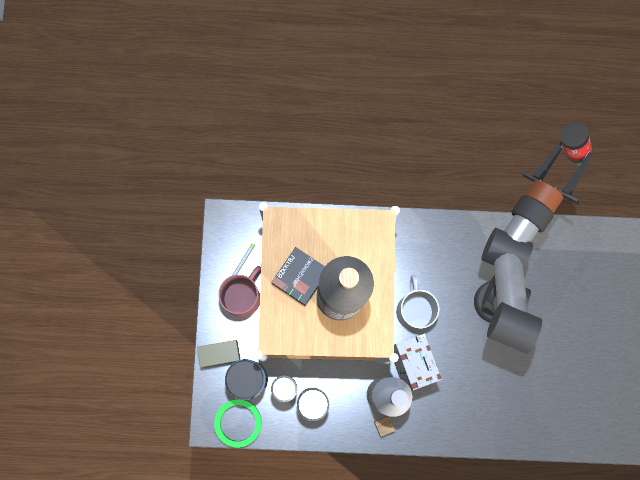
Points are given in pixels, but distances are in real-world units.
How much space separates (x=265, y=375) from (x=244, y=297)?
20.8 cm

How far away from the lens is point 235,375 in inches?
66.89

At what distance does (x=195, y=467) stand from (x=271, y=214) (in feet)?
4.097

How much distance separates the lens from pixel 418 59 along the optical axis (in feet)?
9.182

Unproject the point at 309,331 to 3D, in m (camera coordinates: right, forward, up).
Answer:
(-0.019, 1.576, -0.169)

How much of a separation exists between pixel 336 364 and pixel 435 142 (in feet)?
3.696

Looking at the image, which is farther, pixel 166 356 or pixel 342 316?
pixel 166 356

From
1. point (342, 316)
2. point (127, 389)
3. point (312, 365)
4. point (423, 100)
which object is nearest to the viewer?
point (342, 316)

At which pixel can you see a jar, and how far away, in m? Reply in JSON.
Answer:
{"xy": [246, 379], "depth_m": 1.698}

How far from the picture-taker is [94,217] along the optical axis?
269.2 centimetres

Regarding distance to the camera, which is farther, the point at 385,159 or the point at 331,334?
the point at 385,159

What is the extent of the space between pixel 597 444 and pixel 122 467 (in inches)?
56.10

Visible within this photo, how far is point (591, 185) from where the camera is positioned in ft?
8.997

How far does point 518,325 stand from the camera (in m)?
1.549

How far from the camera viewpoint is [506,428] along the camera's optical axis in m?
1.840

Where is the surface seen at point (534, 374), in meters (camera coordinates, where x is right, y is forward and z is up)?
(0.469, 1.860, -0.294)

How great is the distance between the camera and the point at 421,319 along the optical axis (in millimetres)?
1870

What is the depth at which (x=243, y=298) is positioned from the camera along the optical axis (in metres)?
1.869
